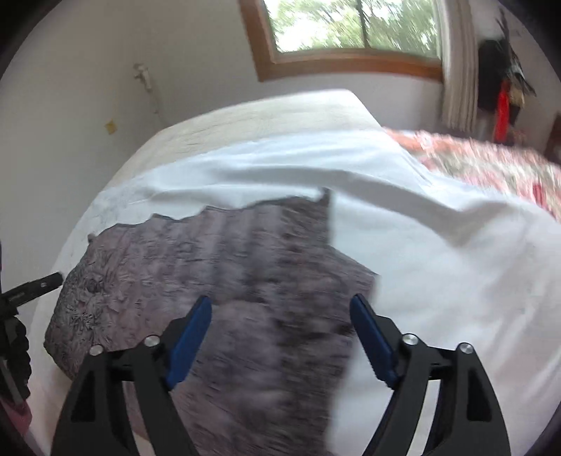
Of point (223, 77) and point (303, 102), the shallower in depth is point (303, 102).
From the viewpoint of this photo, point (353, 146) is 38 cm away.
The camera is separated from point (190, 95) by 127 cm.
